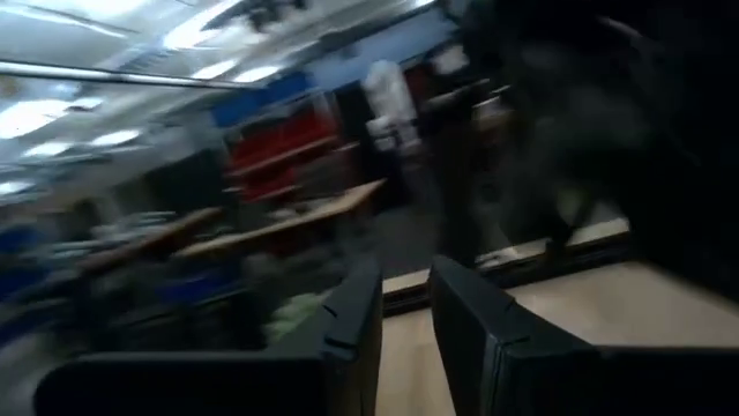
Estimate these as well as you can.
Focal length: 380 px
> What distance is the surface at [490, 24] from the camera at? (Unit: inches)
8.5
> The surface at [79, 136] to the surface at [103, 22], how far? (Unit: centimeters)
127.9
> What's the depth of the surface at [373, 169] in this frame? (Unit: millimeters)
3474
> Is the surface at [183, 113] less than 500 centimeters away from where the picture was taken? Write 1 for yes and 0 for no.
1
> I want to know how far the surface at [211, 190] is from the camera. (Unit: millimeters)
3928
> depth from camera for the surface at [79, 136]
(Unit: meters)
4.028
